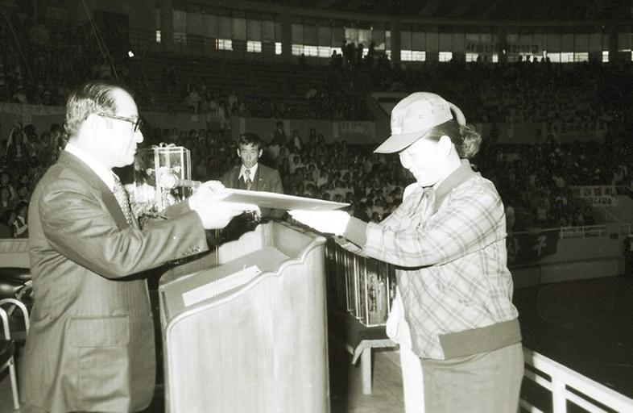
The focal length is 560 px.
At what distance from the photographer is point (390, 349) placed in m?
4.76

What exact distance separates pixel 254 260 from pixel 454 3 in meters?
28.6

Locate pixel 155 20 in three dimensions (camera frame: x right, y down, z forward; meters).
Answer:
(-6.20, -7.17, 21.55)

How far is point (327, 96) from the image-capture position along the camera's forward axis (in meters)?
20.4

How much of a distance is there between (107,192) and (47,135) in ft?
33.6

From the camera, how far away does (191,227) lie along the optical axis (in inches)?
70.2

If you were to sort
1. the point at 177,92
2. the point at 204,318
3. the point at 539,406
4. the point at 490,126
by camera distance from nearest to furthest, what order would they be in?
the point at 204,318, the point at 539,406, the point at 177,92, the point at 490,126

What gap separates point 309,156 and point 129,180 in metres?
12.1

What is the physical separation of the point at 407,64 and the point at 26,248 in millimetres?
23609

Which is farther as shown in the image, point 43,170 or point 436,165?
point 43,170

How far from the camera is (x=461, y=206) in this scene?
1.83 m

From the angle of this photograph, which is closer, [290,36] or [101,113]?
[101,113]

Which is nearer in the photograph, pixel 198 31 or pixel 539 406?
pixel 539 406

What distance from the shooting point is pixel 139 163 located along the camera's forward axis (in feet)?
12.3

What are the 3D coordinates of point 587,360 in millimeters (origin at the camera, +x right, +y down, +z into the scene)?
(3298, 1877, 6793)

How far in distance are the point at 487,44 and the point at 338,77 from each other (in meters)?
10.8

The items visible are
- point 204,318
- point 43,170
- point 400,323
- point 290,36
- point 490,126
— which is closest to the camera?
point 204,318

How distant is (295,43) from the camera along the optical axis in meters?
26.8

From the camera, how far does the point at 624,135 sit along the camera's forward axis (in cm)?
2183

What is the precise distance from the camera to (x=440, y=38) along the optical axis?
97.6 ft

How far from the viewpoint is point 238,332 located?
1.79 meters

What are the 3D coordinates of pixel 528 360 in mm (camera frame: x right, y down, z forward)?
(936, 677, 2463)

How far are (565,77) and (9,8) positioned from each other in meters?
22.3
